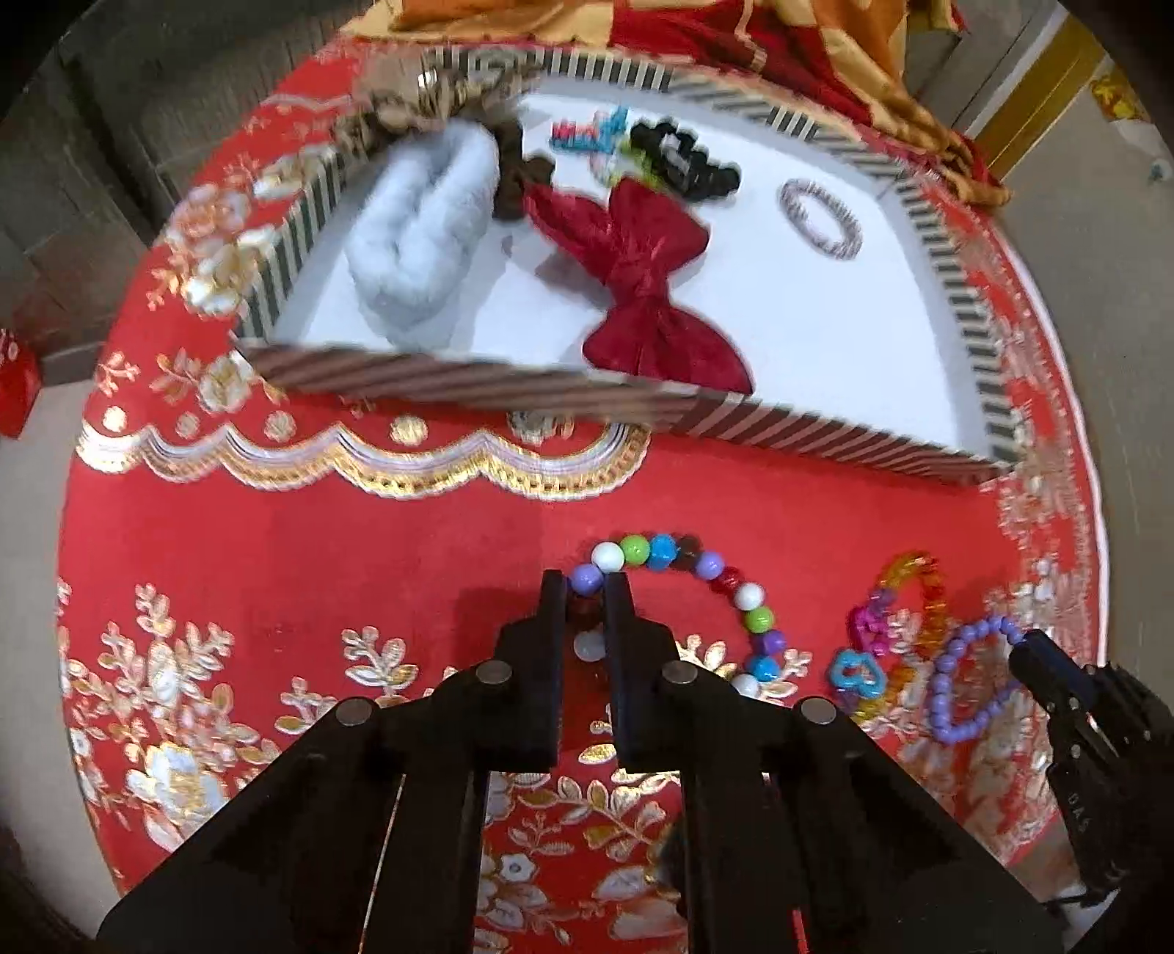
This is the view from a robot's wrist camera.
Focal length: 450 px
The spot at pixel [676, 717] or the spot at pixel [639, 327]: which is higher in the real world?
the spot at pixel [676, 717]
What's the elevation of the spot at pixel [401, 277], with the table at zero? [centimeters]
roughly 4.1 cm
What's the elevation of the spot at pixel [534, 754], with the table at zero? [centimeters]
roughly 6.8 cm
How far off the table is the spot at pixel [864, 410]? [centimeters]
roughly 0.0 cm
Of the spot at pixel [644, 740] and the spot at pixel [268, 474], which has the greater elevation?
the spot at pixel [644, 740]
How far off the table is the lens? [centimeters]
roughly 14.2 cm
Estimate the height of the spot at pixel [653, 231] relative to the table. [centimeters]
roughly 1.9 cm
